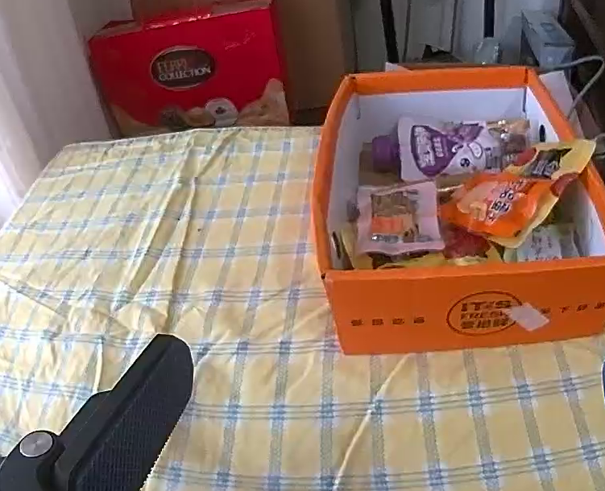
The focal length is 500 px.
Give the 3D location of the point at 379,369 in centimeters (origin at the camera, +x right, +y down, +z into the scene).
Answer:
(4.5, 7.7, 29.9)

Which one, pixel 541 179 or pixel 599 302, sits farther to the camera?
pixel 541 179

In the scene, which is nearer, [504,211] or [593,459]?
[593,459]

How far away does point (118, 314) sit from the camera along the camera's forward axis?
14.54 inches

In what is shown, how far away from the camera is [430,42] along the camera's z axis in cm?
110.6

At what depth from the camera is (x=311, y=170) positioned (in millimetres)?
462

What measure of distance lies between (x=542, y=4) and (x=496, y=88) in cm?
84.3

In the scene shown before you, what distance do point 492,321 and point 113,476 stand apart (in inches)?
9.58

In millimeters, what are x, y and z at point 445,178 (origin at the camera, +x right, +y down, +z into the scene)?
(110, -52, 371)

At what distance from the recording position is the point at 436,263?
0.300 m

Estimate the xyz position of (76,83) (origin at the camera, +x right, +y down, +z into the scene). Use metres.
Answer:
(-0.342, -0.225, 0.652)

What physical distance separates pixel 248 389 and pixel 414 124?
0.916ft

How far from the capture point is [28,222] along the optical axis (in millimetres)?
492

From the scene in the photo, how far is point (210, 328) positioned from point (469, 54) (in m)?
1.039

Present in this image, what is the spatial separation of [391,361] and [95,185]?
37.8 centimetres

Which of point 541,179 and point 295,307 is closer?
point 541,179

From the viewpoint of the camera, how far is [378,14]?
3.340 feet

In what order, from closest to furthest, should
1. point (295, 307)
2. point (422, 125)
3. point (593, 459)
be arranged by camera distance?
point (593, 459) → point (295, 307) → point (422, 125)

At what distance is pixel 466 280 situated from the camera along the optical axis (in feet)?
0.814

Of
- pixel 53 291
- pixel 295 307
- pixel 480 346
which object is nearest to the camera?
pixel 480 346

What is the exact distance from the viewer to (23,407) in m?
0.316

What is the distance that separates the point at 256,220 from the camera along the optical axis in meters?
0.425

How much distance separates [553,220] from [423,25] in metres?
0.928
